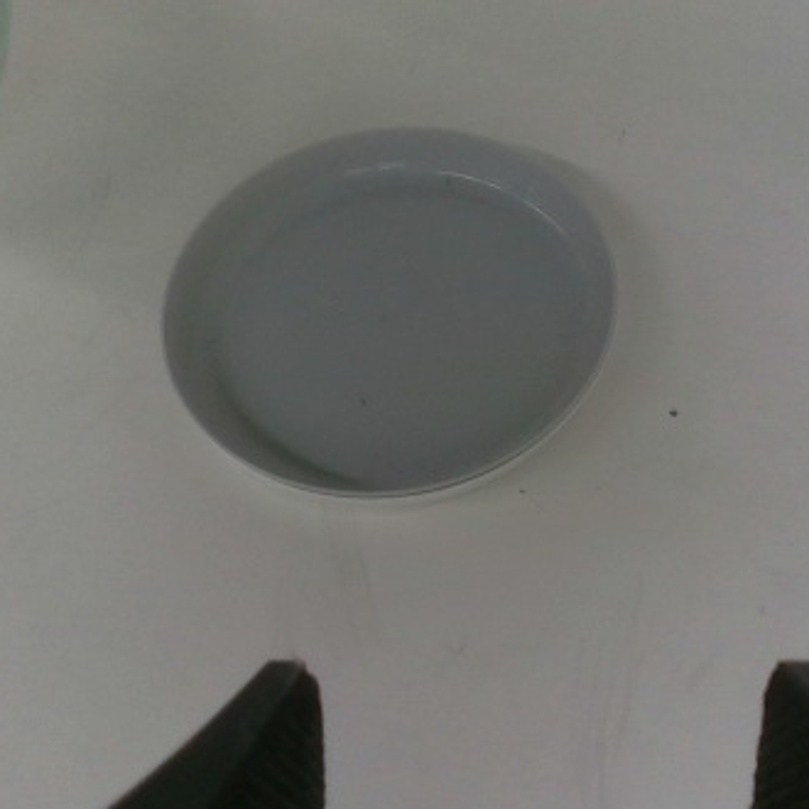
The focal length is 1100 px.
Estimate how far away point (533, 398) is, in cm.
43.6
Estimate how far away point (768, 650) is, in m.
0.379
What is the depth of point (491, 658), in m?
0.389
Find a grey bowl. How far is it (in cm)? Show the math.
Location: (391, 307)
Endpoints: (165, 313), (611, 313)
Size in the image = 611 - 165 = 446 px
Actual size ≈ 18.3 cm
Distance from the camera = focal length * actual size / size in the image = 1100 * 18.3 / 446 = 45.1 cm
